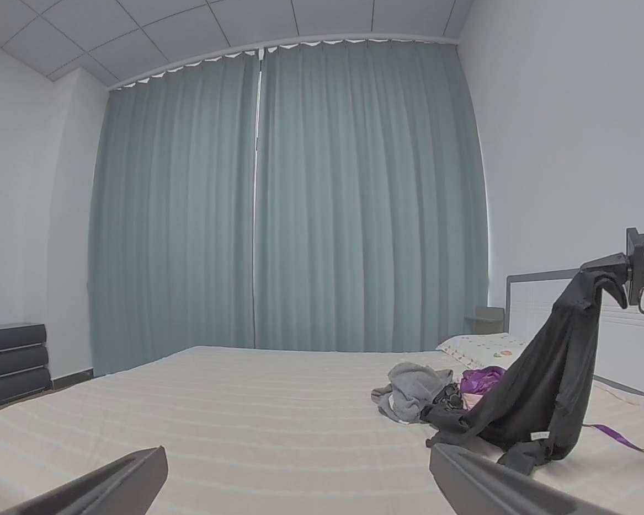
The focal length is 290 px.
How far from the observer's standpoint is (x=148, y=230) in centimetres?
212.6

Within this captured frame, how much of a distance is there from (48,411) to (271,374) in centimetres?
80.5

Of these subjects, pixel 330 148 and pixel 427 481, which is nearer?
pixel 427 481

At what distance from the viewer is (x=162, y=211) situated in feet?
7.007

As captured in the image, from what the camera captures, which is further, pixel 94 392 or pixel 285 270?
pixel 285 270

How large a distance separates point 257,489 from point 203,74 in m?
2.981

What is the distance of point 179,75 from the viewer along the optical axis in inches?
91.56

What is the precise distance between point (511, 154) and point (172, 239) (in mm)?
2436

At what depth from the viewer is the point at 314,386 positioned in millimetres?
945

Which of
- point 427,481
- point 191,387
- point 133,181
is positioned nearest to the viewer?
point 427,481

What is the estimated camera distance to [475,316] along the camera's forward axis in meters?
1.877

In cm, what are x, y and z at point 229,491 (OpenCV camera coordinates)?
(-14.9, 37.8, 35.3)

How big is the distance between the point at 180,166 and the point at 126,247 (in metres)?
0.818

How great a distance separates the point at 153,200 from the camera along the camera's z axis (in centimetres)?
215.6

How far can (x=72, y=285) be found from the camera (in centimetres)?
193.5

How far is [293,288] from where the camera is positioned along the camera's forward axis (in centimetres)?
199.1

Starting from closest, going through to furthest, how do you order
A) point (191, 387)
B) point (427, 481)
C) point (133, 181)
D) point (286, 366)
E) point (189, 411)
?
point (427, 481) → point (189, 411) → point (191, 387) → point (286, 366) → point (133, 181)

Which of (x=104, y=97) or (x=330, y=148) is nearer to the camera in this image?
(x=330, y=148)

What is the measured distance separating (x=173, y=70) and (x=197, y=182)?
1306 mm

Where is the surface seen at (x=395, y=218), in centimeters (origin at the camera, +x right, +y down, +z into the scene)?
(51.1, -28.3, 201.0)

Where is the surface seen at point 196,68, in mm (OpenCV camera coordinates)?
(-1096, -1791, 2317)

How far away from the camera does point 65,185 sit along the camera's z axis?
75.25 inches

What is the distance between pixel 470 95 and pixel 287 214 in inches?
69.63
